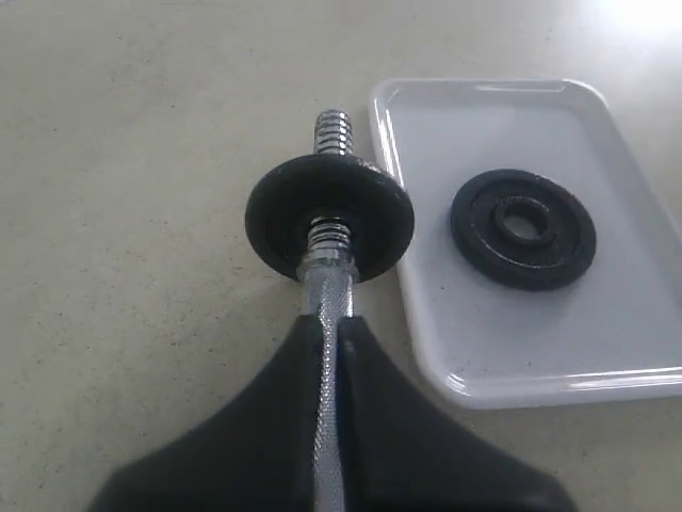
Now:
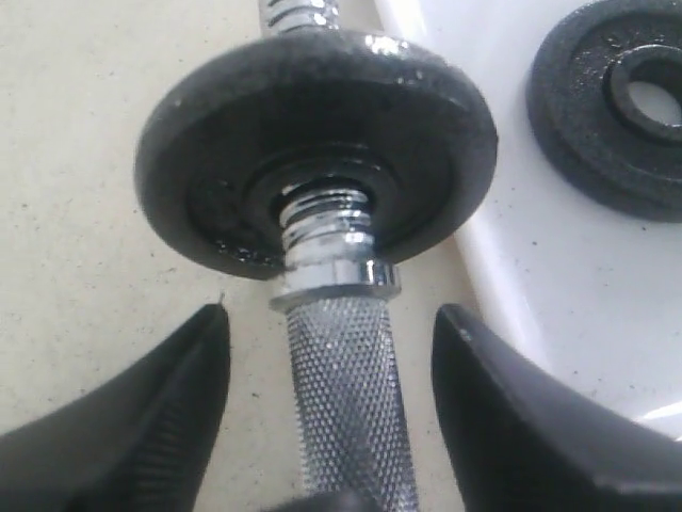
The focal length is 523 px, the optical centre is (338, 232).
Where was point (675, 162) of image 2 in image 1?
[522, 257]
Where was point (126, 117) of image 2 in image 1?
[229, 187]
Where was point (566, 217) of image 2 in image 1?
[462, 278]
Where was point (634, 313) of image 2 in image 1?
[490, 333]
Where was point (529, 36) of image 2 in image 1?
[459, 183]
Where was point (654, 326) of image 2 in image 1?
[500, 342]
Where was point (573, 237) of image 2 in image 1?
[464, 289]
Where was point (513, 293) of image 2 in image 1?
[425, 311]
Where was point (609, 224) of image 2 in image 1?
[485, 286]
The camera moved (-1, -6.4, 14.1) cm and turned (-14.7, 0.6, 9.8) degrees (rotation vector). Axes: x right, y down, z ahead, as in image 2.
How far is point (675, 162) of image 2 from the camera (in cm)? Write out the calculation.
Match in image 1: (522, 257)
Lens distortion: small
With the camera's turn undone = (522, 257) rotated by (14.7, -0.6, -9.8) degrees = (511, 89)
Shift in x = 511 - 675 = -164 px
Pixels from centre = 511 - 338 = 173 px
Depth = (focal length * move right - pixels from centre * move ahead) / shift = (523 * (-1) - 173 * 14.1) / (-164) = (-523 - 2439.3) / (-164) = -2962.3 / (-164) = 18.1 cm
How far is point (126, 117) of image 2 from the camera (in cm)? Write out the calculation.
Match in image 1: (229, 187)
Lens distortion: small
With the camera's turn undone = (229, 187) rotated by (14.7, -0.6, -9.8) degrees = (199, 67)
Shift in x = 199 - 126 = 73 px
Pixels from centre = 199 - 338 = -139 px
Depth = (focal length * move right - pixels from centre * move ahead) / shift = (523 * (-1) - (-139) * 14.1) / 73 = (-523 - (-1959.9)) / 73 = 1436.9 / 73 = 19.7 cm
